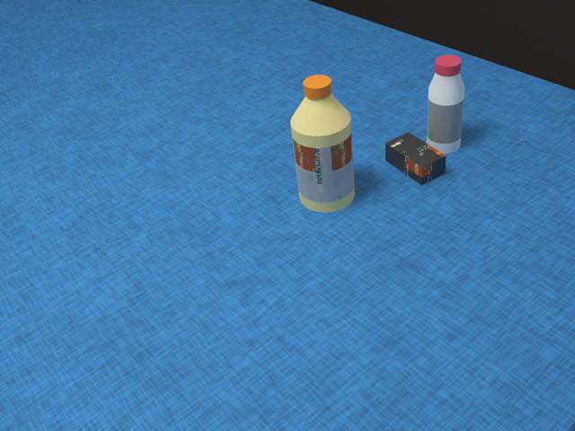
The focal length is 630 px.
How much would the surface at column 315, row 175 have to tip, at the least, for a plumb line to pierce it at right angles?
90 deg
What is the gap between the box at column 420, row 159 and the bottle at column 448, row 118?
2.1 centimetres
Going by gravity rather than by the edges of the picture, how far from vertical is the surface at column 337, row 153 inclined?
0 deg
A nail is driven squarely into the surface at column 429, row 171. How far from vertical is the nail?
90 deg
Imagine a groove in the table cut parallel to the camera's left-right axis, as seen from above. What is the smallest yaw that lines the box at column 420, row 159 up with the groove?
58 deg
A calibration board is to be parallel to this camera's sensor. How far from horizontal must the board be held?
50 deg
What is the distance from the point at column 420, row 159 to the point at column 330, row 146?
13.3 centimetres
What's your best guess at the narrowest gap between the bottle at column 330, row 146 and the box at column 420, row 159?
6.4 centimetres
